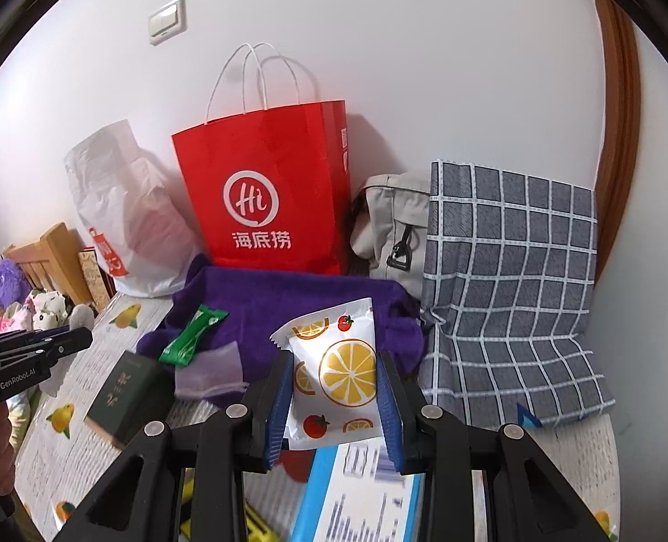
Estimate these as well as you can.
**Question:** When you look at this photo, can you tell me which of the two, the bag at pixel (266, 184) or the dark green box at pixel (126, 387), is positioned farther away from the camera that took it? Answer in a sentence.
**Answer:** The bag is further.

**Question:** Tell me the distance from the viewpoint to point (400, 321). Answer in a sentence.
**Answer:** The camera is 12.3 inches from point (400, 321).

**Question:** Need depth of point (209, 182) from the camera. Answer in a sentence.
**Answer:** That's 14.0 inches.

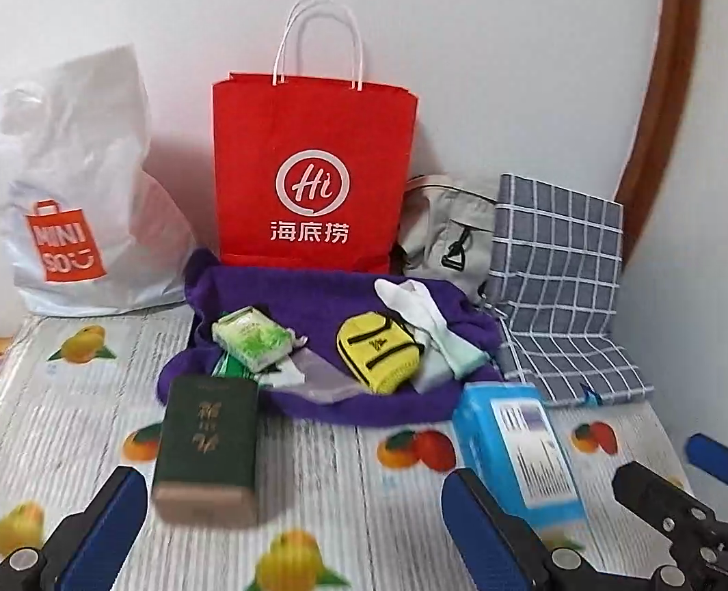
**Question:** When you look at this photo, can you tell me which of the two, the purple fleece towel at pixel (301, 294) or the white-and-mint glove at pixel (430, 322), is positioned farther away from the camera that took it? Answer in a sentence.
**Answer:** The purple fleece towel is further.

**Question:** Tell me the distance from the viewpoint to the blue box at pixel (519, 451). Answer in a sentence.
**Answer:** The camera is 13.6 inches from the blue box at pixel (519, 451).

**Question:** Need depth of the green tissue pack at pixel (249, 337) from the camera. Answer in a sentence.
**Answer:** That's 16.4 inches.

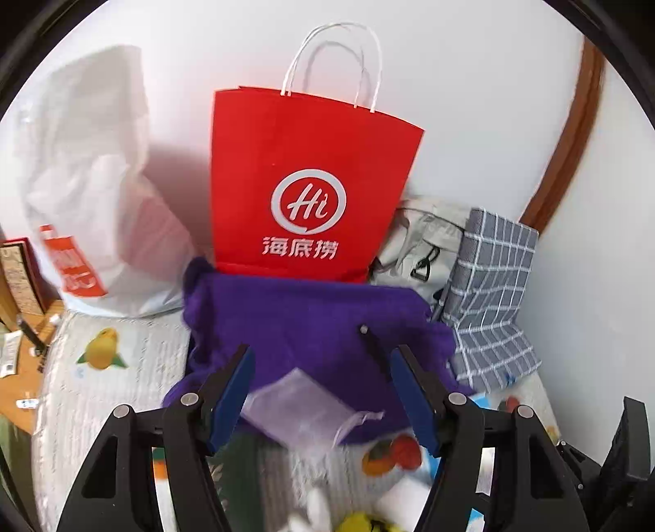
**Question:** When you look at this photo, can you tell me which of the two, point (338, 208) or the folded purple towel at pixel (310, 323), is positioned farther away from the camera that took it? Answer in a sentence.
**Answer:** The folded purple towel at pixel (310, 323) is further.

**Question:** Tell me the distance from the viewpoint to the black clip at pixel (370, 339). Answer in a sentence.
**Answer:** The camera is 13.9 inches from the black clip at pixel (370, 339).

**Question:** Need depth of point (518, 177) from the camera. Answer in a sentence.
**Answer:** That's 16.6 inches.

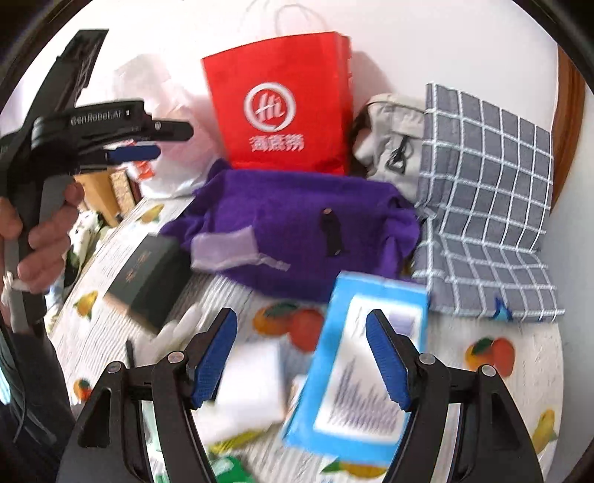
**Question:** When you look at this photo, can you tell me which of the two, the blue tissue pack at pixel (360, 364) or the grey checked cloth at pixel (486, 200), is positioned farther away from the camera that took it? Answer in a sentence.
**Answer:** The grey checked cloth is further.

**Question:** Tell me the distance from the viewpoint to the red paper bag at pixel (286, 104). Answer in a sentence.
**Answer:** The camera is 11.7 inches from the red paper bag at pixel (286, 104).

**Question:** Need depth of the dark box at pixel (145, 282) from the camera. Answer in a sentence.
**Answer:** That's 8.8 inches.

